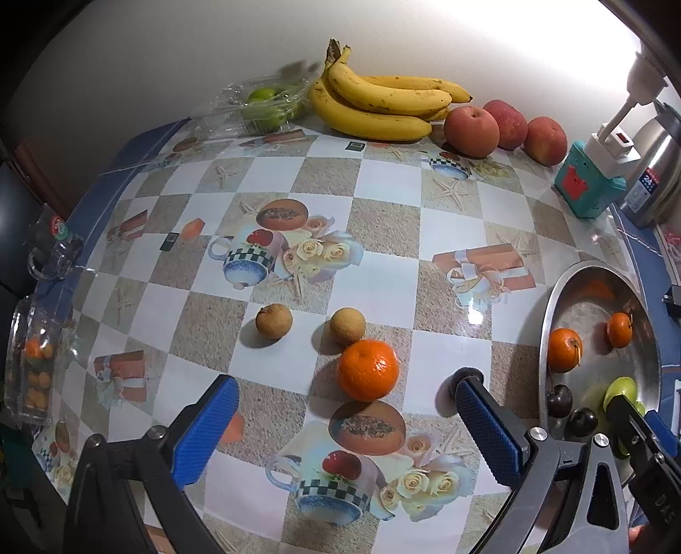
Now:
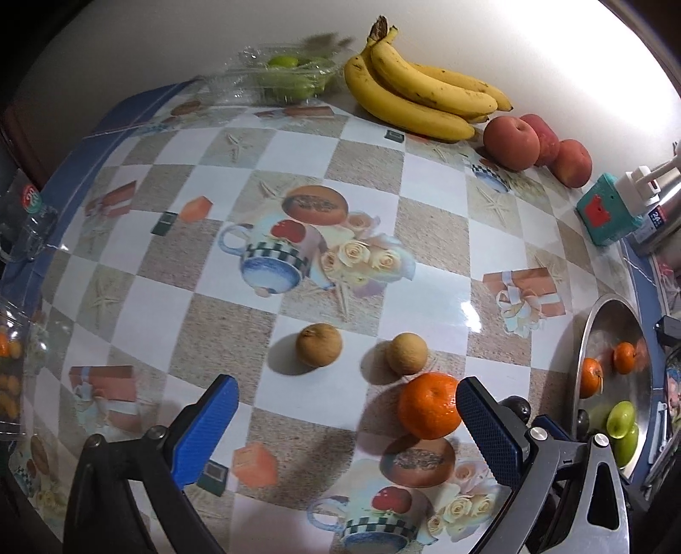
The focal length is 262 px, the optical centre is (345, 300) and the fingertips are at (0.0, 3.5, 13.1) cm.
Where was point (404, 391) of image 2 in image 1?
[341, 356]
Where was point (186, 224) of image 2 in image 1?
[185, 241]
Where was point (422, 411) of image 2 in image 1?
[348, 369]
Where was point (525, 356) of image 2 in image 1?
[484, 329]
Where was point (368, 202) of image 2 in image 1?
[325, 206]
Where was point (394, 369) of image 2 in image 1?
[337, 340]
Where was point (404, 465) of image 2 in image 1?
[352, 430]
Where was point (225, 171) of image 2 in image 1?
[214, 196]
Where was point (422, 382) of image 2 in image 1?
[352, 347]
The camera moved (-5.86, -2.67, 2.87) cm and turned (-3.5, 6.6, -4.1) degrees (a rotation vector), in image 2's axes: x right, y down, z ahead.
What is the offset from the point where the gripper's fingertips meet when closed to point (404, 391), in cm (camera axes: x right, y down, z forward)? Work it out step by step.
Same point in image 1: (341, 356)
Lens distortion: small
With the camera's turn undone = (341, 356) rotated by (3.5, -6.6, 4.1) degrees = (307, 338)
Parallax in x = 307 - 404 = -97 px
Pixels from centre = 307 - 345 = -38 px
Depth = (focal length * move right - pixels from centre * move ahead) / parallax = (262 * (-5.86) - (-38) * 2.87) / (-97) = (-1535.32 - (-109.06)) / (-97) = -1426.26 / (-97) = 14.7 cm
Right of the camera: about 3.6 cm
Down from the camera: about 5.4 cm
Offset = (right, down, depth) - fingertips = (3.6, 5.4, 14.7) - (0.0, 3.5, 13.1) = (3.6, 1.9, 1.6) cm
Would the fingertips close on that exact spot? no
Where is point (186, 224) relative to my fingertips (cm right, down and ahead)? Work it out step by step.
Same point in image 1: (185, 241)
Lens distortion: too large to triangulate
Depth by eye: about 18.3 cm
Right of the camera: about -13.2 cm
Down from the camera: about -6.3 cm
Offset = (right, down, depth) - fingertips = (-13.2, -6.3, 18.3) - (0.0, 3.5, 13.1) = (-13.2, -9.8, 5.2) cm
Would the fingertips close on that exact spot? no
